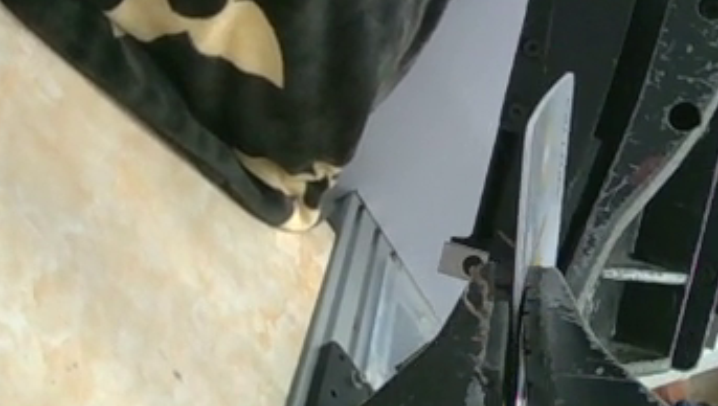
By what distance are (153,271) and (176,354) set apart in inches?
1.96

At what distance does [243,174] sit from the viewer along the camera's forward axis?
0.661 meters

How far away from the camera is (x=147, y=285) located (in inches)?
21.14

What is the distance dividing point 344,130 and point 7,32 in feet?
0.722

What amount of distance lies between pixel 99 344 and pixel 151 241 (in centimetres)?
9.2

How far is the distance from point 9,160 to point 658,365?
35.8cm

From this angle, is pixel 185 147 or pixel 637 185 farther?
pixel 185 147

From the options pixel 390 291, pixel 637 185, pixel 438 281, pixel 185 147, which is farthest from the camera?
pixel 438 281

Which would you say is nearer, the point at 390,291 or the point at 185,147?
the point at 185,147

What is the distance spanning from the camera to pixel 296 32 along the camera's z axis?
0.574m

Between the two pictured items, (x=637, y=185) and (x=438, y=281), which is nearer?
(x=637, y=185)

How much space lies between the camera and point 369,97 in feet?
2.072

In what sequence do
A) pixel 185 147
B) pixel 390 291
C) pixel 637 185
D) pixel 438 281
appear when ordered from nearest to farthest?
pixel 637 185
pixel 185 147
pixel 390 291
pixel 438 281

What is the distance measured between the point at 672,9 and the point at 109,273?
37.1 cm

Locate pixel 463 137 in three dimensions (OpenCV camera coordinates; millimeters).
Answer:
(99, -62, 838)

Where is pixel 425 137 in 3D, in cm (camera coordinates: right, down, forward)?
(6.4, -6.2, 84.4)

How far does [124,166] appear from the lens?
563 mm

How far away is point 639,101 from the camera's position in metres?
0.208

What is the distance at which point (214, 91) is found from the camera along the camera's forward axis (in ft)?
1.984

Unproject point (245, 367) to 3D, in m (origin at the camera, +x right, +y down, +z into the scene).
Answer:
(-0.067, 0.102, 0.589)

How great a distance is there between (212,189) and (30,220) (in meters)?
0.184

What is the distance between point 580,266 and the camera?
17.7cm

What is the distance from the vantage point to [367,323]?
30.30 inches
